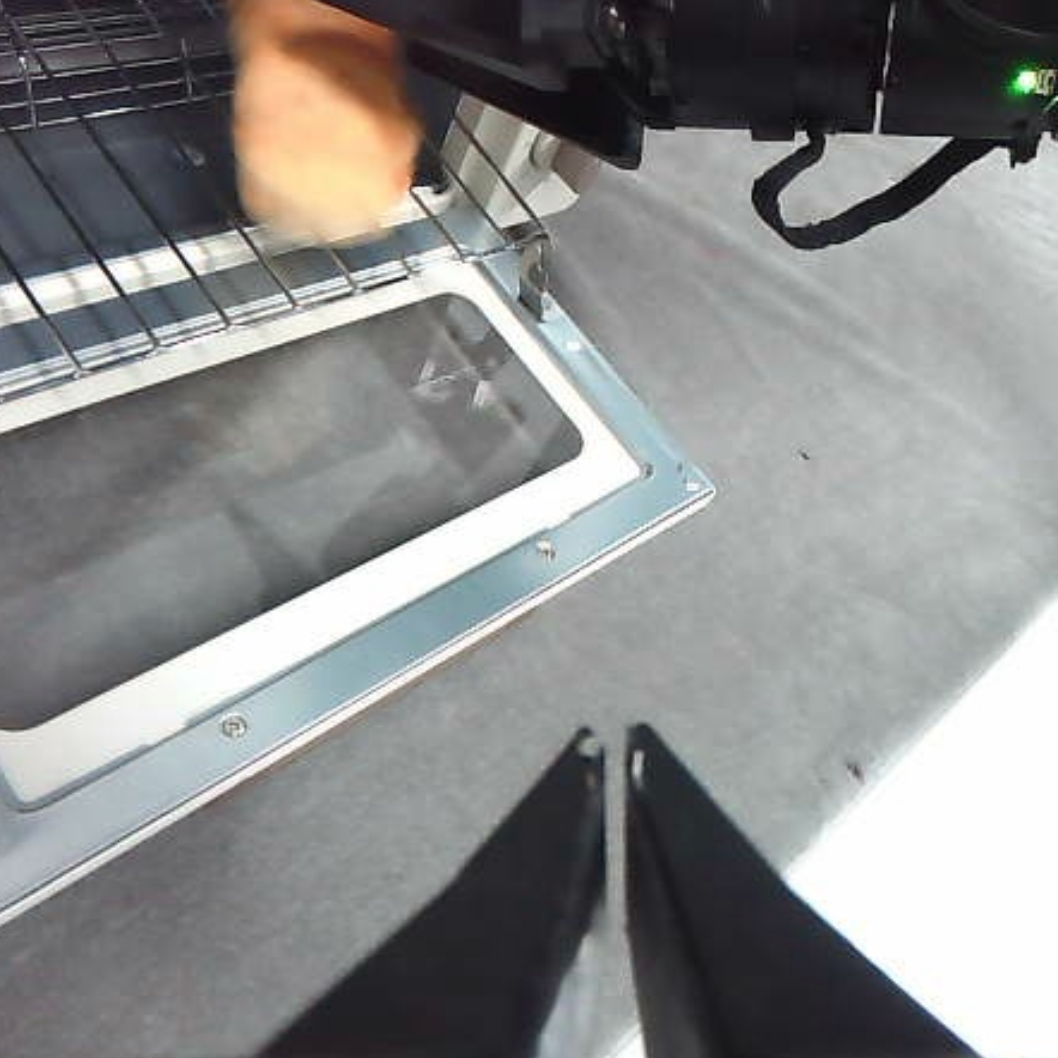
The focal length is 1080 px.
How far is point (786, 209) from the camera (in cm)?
65.4
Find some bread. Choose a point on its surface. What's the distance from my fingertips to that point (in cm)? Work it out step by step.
Where the fingertips would meet: at (625, 760), depth: about 12.3 cm
Bread: at (324, 104), depth: about 30.2 cm
Ahead = object depth - fingertip depth = 30.2 - 12.3 = 17.9 cm
Right of the fingertips: about -8.2 cm
Down from the fingertips: about -13.9 cm
Total distance = sqrt(ahead^2 + right^2 + down^2) = sqrt(17.9^2 + (-8.2)^2 + (-13.9)^2) = 24.1 cm
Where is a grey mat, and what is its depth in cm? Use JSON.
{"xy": [910, 475], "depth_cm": 56.4}
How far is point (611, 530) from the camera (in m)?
0.40
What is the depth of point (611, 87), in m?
0.29
